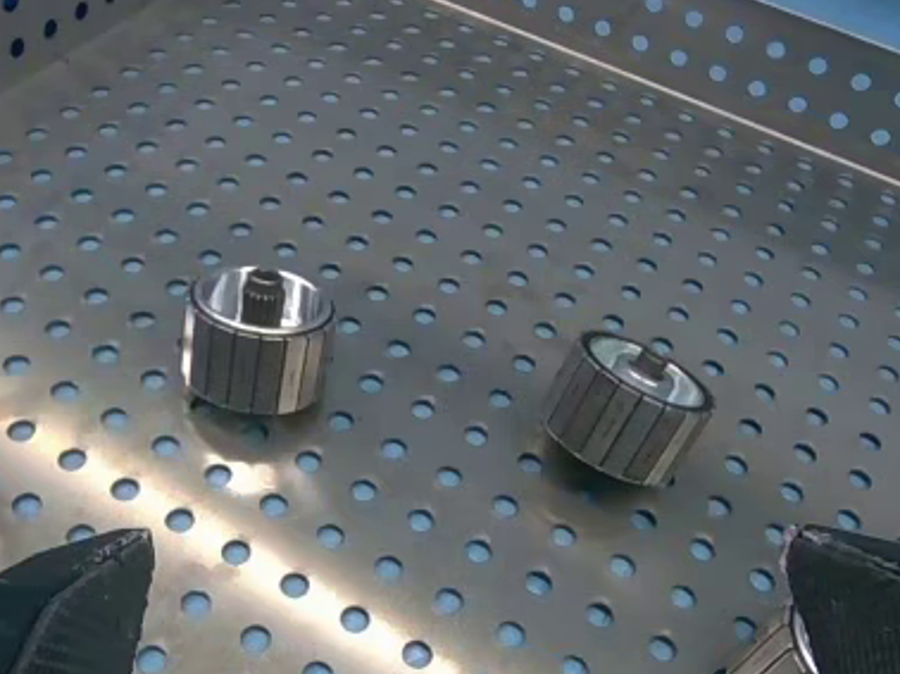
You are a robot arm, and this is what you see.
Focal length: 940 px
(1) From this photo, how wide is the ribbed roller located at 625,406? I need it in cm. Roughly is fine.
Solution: 4 cm
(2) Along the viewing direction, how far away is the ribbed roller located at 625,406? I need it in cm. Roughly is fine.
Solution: 24 cm
